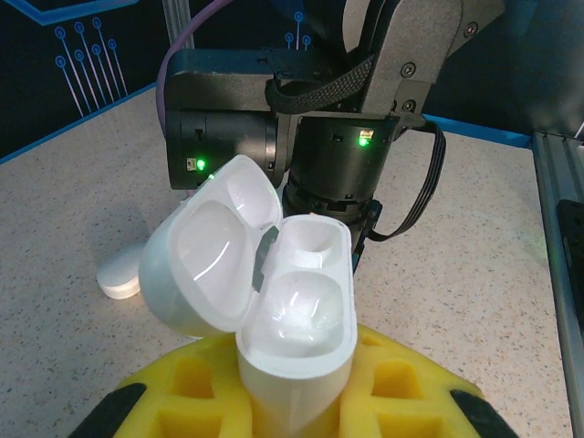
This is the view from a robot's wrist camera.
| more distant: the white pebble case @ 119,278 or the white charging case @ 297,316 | The white pebble case. |
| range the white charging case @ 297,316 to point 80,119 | 703mm. |
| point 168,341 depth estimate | 303mm. |
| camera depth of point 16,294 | 335mm. |
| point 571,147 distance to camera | 573mm. |
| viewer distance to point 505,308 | 337mm. |
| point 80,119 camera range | 629mm. |
